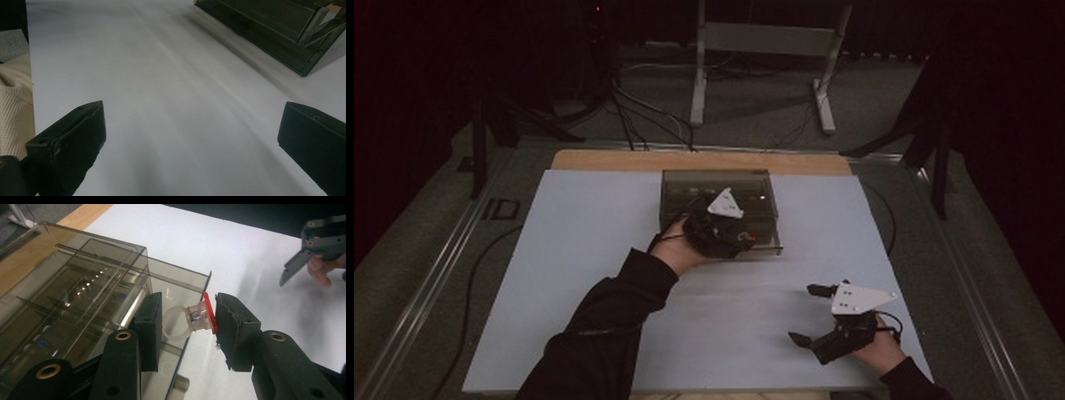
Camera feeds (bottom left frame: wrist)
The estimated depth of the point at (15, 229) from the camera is 127.0 cm.
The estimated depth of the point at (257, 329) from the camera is 7.2 cm.
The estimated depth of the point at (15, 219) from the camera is 129.1 cm.
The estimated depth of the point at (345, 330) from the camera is 24.7 cm.
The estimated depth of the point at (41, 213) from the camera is 134.3 cm.
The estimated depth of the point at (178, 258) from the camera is 31.7 cm.
